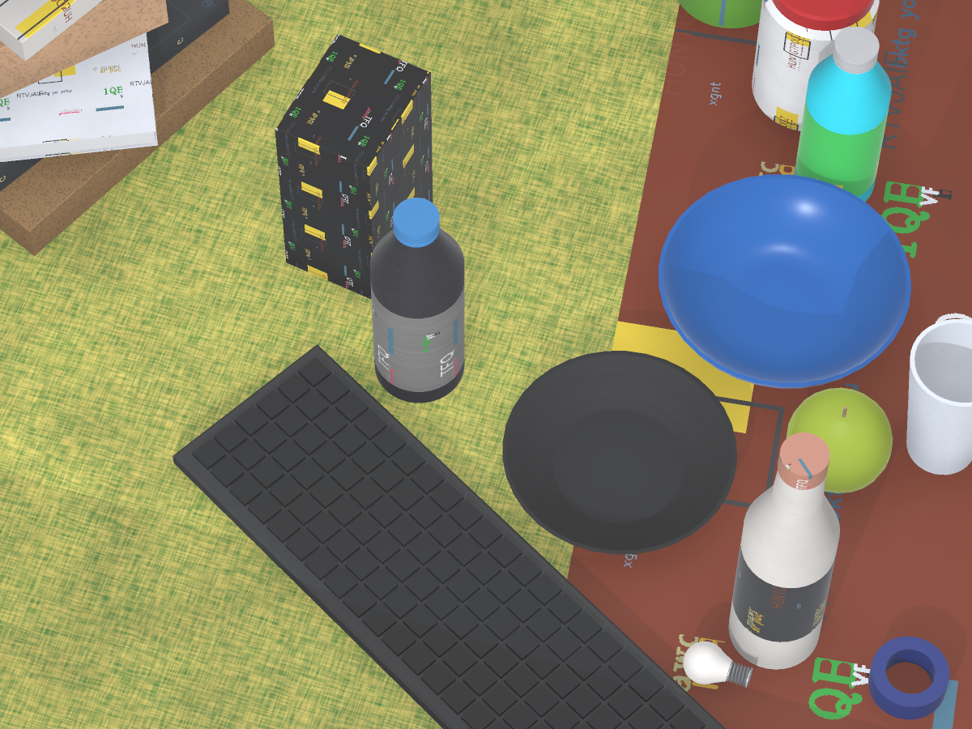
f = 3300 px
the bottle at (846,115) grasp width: 6 centimeters
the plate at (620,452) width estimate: 16 centimeters
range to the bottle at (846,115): 225 centimeters
